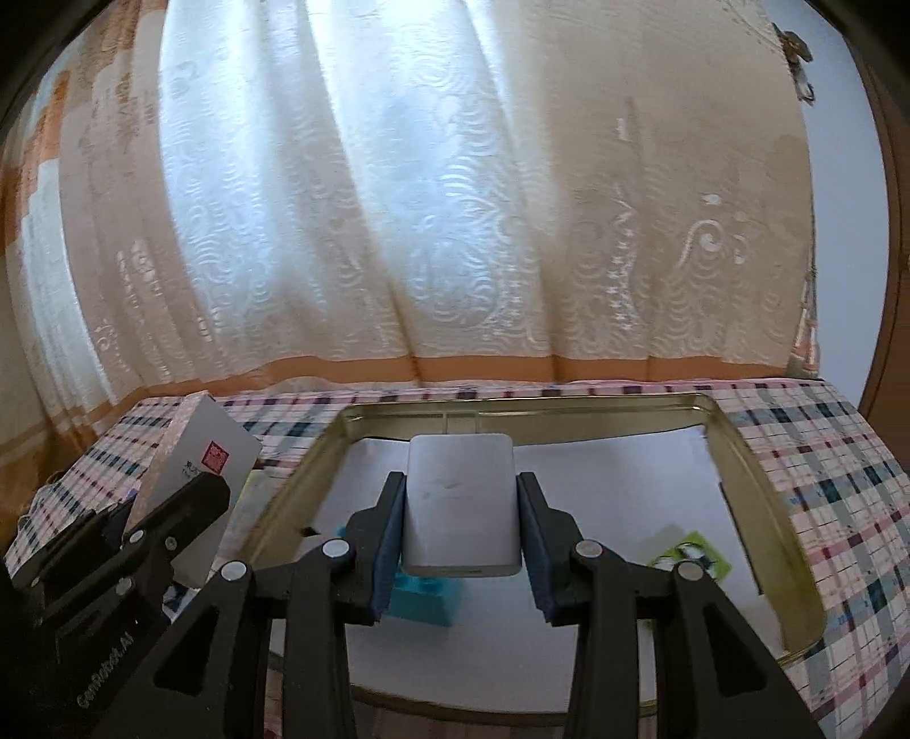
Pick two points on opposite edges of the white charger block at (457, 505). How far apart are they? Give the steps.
True size ≈ 3.5 cm
Edges: (405, 506), (517, 504)
Size in the image = √((517 - 405)² + (506 - 504)²) = 112 px
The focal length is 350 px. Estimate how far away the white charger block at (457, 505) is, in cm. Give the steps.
Depth = focal length · true size / size in the image = 350 · 3.5 / 112 = 10.9 cm
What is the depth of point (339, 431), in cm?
26.0
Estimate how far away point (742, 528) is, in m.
0.153
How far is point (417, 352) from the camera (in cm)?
37.7
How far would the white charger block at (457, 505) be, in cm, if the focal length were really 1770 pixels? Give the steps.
Depth = focal length · true size / size in the image = 1770 · 3.5 / 112 = 55.3 cm
